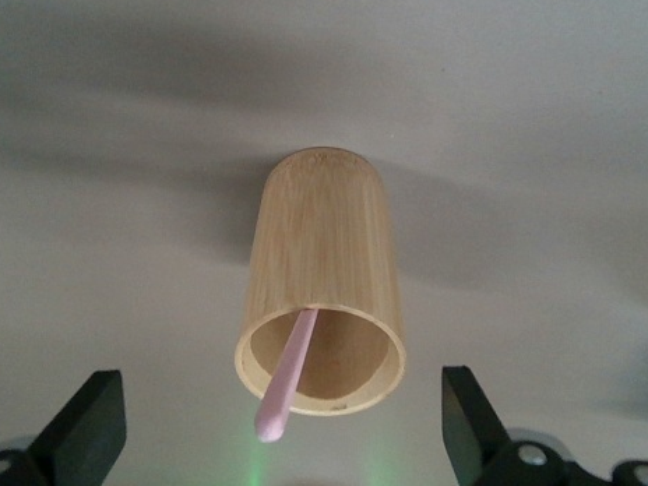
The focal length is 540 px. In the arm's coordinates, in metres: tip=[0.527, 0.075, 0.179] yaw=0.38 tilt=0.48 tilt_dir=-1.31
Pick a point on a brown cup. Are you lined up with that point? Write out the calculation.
Brown cup: at (320, 278)
Going straight down, the gripper lands at: (316, 107)
Offset right in the image ≈ 0.007 m
Offset up in the image ≈ -0.036 m
Image right, in the arm's axes = (cos(yaw), sin(yaw)) = (cos(0.38), sin(0.38)) = (0.929, 0.371)
Image up, in the arm's axes = (-sin(yaw), cos(yaw)) = (-0.371, 0.929)
Move = offset right × image right + offset up × image up = 0.007 × (0.929, 0.371) + (-0.036) × (-0.371, 0.929) = (0.020, -0.031) m
Goal = tip + move = (0.527, 0.075) + (0.020, -0.031) = (0.547, 0.044) m
Distance to move = √(0.020² + (-0.031)²) = 0.037 m
Lined up (within 0.02 m)? 0.037 ≥ 0.02, so no
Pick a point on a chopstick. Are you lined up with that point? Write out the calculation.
Chopstick: at (286, 377)
Going straight down, the gripper lands at: (316, 107)
Offset right in the image ≈ -0.003 m
Offset up in the image ≈ -0.040 m
Image right, in the arm's axes = (cos(yaw), sin(yaw)) = (cos(0.38), sin(0.38)) = (0.929, 0.371)
Image up, in the arm's axes = (-sin(yaw), cos(yaw)) = (-0.371, 0.929)
Move = offset right × image right + offset up × image up = -0.003 × (0.929, 0.371) + (-0.040) × (-0.371, 0.929) = (0.012, -0.038) m
Goal = tip + move = (0.527, 0.075) + (0.012, -0.038) = (0.539, 0.037) m
Distance to move = √(0.012² + (-0.038)²) = 0.040 m
Lined up (within 0.02 m)? 0.040 ≥ 0.02, so no
